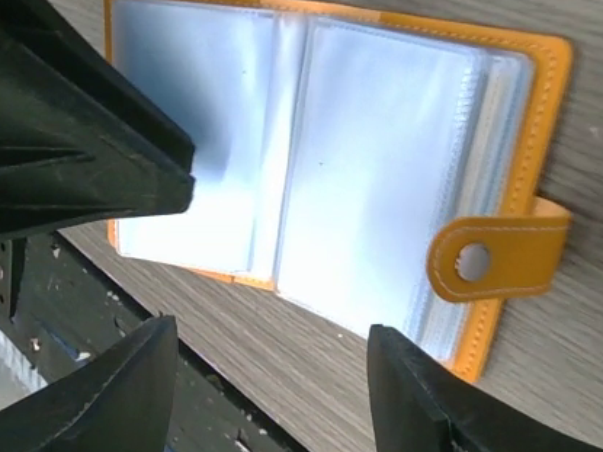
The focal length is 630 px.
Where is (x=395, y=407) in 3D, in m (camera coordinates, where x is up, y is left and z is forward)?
(-0.032, -0.016, 0.109)

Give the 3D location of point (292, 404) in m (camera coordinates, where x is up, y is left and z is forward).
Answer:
(-0.074, 0.004, 0.256)

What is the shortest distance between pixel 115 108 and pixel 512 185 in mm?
117

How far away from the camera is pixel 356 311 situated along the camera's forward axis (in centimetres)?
20.6

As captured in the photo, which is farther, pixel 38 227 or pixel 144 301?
pixel 144 301

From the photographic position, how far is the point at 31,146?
17.4cm

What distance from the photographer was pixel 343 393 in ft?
0.776

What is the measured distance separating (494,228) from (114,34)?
14.0 cm

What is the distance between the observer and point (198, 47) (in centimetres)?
20.9

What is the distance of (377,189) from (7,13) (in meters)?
0.116

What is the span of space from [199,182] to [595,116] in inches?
5.02

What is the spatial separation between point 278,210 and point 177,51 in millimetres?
63

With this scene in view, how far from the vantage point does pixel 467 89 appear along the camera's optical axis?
171mm

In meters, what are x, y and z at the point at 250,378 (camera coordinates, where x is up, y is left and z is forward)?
(-0.067, 0.022, 0.270)

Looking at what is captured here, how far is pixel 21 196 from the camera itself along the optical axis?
18.5 cm

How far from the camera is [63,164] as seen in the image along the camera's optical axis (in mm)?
181

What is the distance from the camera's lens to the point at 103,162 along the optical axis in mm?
183

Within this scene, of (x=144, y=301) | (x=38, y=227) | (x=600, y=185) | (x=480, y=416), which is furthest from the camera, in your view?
(x=144, y=301)

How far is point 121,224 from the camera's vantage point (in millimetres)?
236

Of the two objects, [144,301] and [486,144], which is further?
[144,301]

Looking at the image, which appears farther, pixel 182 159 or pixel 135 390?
pixel 182 159

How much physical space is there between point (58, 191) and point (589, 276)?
0.153 m

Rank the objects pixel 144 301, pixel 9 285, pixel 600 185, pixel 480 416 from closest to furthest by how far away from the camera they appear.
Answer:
pixel 480 416 < pixel 600 185 < pixel 144 301 < pixel 9 285
